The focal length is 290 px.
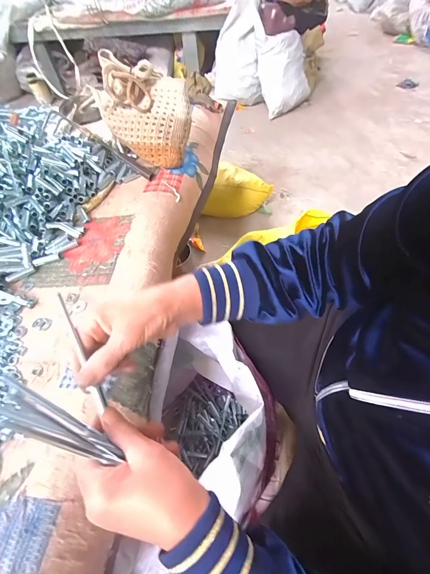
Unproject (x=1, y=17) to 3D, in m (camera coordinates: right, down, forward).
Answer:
(-1.359, -1.714, 1.867)

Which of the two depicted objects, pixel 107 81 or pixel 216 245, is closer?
pixel 107 81

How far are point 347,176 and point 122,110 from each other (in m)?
1.252

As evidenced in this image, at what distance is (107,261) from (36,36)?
250.6 cm

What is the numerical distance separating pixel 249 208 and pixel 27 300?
1.042 m

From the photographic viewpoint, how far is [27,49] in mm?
2067

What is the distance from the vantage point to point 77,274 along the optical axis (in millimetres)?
470

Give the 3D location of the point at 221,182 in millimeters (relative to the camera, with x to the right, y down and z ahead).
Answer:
(27, -467, 1310)

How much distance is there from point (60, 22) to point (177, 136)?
7.035ft

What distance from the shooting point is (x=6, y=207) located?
0.513m

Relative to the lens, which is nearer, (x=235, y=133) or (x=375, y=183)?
(x=375, y=183)

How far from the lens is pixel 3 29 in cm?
191.6

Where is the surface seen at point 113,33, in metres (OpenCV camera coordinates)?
(-0.682, -1.708, 1.979)

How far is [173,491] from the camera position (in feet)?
0.743

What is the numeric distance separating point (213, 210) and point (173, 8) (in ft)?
4.701

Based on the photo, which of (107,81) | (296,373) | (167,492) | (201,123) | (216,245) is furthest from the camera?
(216,245)

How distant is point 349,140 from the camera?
1718 mm

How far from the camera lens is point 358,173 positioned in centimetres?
149.8

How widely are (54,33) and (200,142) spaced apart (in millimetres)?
2209

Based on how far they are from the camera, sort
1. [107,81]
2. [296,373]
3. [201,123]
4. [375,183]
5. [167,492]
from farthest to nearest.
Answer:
[375,183], [201,123], [107,81], [296,373], [167,492]

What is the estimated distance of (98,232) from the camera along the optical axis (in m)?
0.526

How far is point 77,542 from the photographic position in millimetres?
272

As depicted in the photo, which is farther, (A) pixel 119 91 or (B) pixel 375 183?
(B) pixel 375 183
